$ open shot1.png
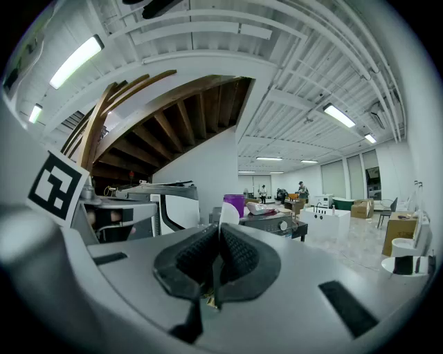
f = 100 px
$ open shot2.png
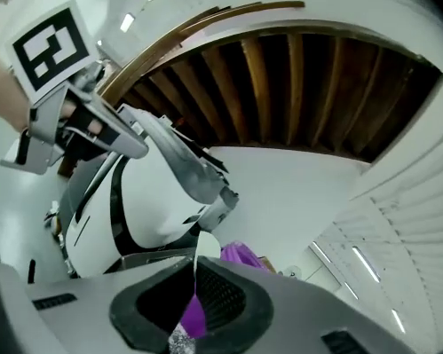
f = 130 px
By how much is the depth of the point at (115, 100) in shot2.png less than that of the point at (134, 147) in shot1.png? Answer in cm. 20
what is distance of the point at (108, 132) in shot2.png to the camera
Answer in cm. 11
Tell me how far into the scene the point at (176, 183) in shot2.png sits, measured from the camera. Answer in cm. 41
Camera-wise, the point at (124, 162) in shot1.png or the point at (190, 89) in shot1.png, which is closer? point at (190, 89) in shot1.png
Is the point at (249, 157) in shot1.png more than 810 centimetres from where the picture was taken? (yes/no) no
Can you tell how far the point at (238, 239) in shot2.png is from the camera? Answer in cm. 151
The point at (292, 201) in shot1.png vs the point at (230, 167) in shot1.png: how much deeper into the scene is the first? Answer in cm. 166
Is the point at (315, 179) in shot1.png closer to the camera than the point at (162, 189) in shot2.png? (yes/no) no
